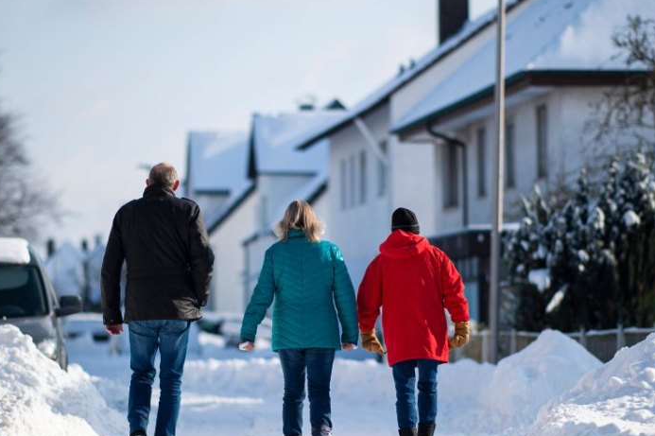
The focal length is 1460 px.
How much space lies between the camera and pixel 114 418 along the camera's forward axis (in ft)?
45.6

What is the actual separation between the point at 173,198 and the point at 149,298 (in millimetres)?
737

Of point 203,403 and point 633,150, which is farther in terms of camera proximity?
point 633,150

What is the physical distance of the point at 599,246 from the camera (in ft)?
70.6

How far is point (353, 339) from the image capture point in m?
10.5

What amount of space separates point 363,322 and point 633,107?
16609mm

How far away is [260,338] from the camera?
54.0m

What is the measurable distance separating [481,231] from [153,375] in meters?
19.9

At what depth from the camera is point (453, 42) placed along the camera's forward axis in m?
39.0

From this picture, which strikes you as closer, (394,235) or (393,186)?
(394,235)

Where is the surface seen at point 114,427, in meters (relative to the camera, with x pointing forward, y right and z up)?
(13.40, -1.95, -1.93)

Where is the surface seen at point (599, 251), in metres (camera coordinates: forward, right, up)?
(21.58, 4.02, -0.49)

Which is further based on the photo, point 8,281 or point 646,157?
point 646,157

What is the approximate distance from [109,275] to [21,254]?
6494mm

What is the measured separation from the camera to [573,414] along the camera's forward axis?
33.2ft

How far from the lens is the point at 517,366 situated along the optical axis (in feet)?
53.5

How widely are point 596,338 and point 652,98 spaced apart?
6843mm

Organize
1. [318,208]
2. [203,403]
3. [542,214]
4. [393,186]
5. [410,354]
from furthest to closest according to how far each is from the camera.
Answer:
[318,208], [393,186], [542,214], [203,403], [410,354]

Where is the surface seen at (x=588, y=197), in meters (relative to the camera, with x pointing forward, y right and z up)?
(22.50, 4.02, 0.32)

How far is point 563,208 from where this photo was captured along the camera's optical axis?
2263 centimetres

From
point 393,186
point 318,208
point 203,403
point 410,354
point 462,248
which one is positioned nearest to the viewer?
point 410,354

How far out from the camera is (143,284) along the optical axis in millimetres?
10163

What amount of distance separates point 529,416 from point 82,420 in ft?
15.4
